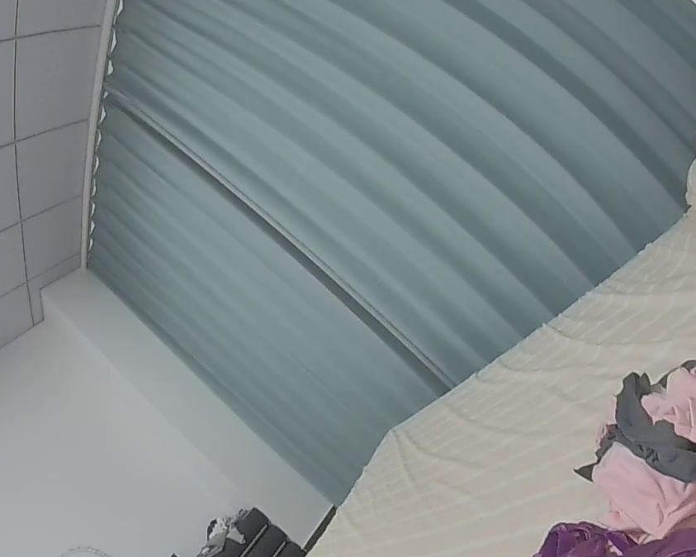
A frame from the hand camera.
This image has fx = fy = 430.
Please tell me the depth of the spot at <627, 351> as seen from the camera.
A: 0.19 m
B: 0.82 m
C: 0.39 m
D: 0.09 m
B
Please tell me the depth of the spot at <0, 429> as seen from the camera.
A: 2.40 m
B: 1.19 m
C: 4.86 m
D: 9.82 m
A
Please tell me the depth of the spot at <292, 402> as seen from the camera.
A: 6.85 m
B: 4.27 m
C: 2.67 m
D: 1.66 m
C
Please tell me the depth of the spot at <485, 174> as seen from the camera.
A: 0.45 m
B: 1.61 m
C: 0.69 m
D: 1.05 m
B
